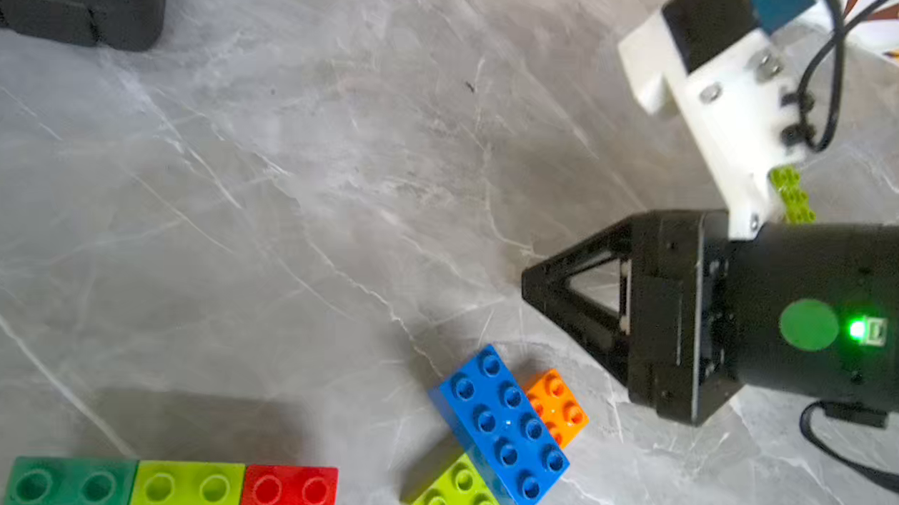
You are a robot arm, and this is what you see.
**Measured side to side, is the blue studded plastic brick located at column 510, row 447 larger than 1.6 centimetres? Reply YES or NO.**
YES.

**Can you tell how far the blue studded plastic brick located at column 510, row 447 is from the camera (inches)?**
8.2 inches.

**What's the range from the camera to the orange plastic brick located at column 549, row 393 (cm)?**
24.1 centimetres.

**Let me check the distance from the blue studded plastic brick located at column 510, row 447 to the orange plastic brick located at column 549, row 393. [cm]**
4.1 centimetres.

